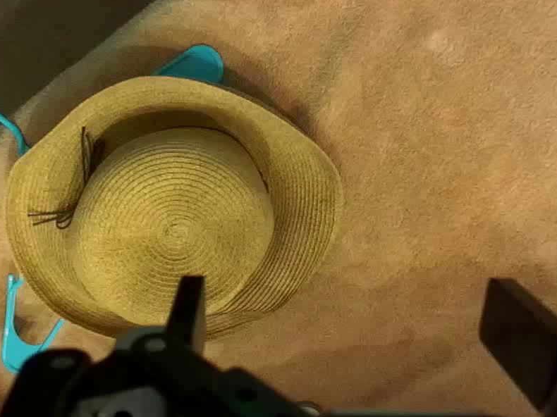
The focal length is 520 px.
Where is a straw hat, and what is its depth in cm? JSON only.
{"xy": [173, 186], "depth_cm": 41.3}
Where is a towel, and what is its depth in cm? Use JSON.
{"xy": [489, 99], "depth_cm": 47.7}
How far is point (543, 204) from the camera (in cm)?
50.4
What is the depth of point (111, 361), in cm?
11.6
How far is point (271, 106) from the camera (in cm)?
50.5
